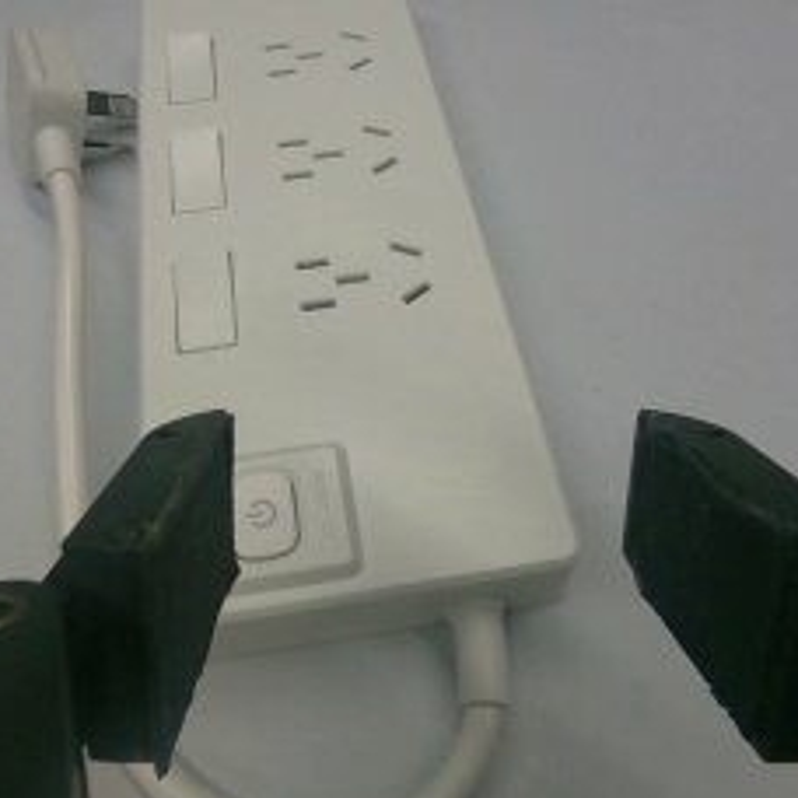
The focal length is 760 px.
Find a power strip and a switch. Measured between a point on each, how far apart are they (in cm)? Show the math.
Power strip: pixel (323, 320), depth ≈ 17.5 cm
Switch: pixel (267, 533), depth ≈ 14.6 cm
Offset across the image ≈ 4.6 cm
Depth offset = 17.5 - 14.6 = 2.9 cm
Distance = sqrt(offset across the image^2 + depth offset^2) = sqrt(4.6^2 + 2.9^2) = 5.4 cm
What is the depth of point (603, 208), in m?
0.227
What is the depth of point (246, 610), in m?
0.142
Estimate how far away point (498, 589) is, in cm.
14.8
